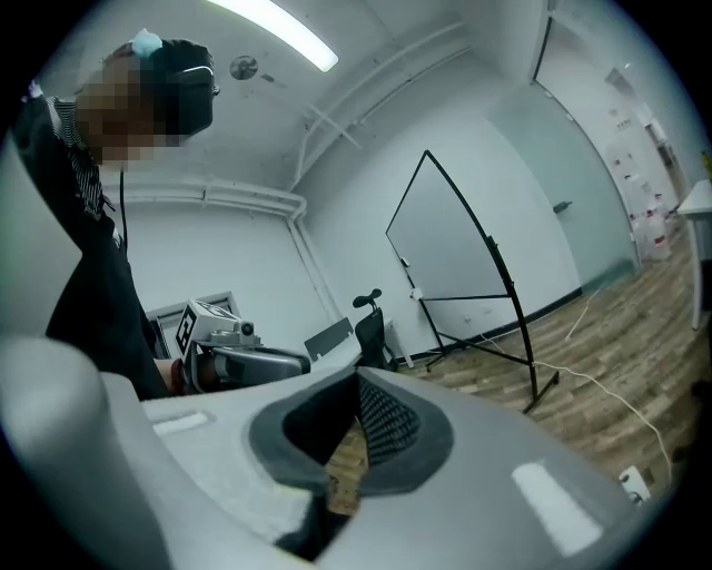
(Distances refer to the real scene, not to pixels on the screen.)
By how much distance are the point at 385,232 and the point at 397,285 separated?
2.309 feet

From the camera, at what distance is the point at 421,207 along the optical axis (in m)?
1.12

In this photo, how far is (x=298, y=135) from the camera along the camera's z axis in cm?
186.9

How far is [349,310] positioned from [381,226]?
1.27 m

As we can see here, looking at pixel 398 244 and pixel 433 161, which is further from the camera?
pixel 398 244

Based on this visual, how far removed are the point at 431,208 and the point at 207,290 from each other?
200.7 cm

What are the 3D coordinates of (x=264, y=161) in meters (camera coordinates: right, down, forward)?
(-1.394, -1.885, 2.007)

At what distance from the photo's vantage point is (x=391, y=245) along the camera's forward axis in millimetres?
2071

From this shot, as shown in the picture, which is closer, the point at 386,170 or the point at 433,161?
the point at 433,161

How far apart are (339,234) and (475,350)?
2332mm

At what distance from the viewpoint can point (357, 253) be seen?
7.512 feet

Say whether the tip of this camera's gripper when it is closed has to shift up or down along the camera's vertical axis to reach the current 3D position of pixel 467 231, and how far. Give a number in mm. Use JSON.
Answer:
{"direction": "up", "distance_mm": 374}

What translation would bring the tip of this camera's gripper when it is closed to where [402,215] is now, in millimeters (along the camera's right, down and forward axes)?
(415, -694, 1308)

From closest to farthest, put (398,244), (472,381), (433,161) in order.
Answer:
(433,161)
(472,381)
(398,244)

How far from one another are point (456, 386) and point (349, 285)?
1804 millimetres

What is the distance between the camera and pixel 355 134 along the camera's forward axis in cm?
195.9

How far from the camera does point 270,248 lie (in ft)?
6.67

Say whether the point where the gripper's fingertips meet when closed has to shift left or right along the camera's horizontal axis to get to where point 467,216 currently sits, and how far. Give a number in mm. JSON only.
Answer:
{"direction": "right", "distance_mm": 612}

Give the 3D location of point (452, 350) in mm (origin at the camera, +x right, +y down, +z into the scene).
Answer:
(1202, 796, 1881)

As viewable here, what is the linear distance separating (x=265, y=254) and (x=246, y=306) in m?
0.74

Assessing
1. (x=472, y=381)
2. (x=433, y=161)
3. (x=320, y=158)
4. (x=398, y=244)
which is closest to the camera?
(x=433, y=161)

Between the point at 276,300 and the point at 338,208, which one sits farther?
the point at 338,208

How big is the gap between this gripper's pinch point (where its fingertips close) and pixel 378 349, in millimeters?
1529

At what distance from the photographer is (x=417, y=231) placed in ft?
4.34

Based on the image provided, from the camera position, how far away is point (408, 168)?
1787mm

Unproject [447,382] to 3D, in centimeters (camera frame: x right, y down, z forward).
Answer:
(91.7, 96.2, 144.2)

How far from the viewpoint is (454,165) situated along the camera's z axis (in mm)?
1549
